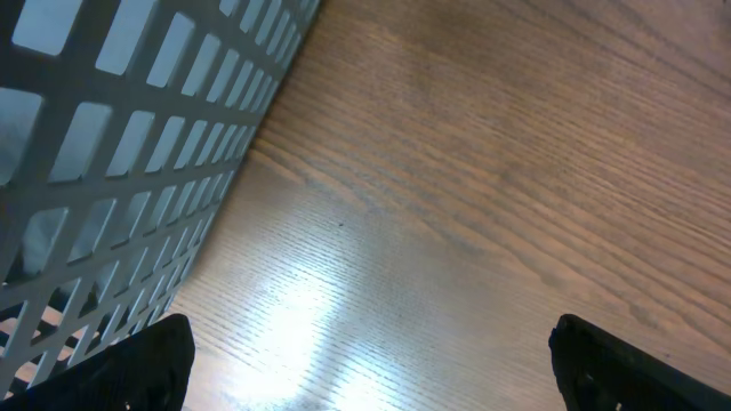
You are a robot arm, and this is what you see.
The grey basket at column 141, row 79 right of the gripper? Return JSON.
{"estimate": false}
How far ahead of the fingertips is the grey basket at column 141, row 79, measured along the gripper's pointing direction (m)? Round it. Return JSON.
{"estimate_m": 0.06}
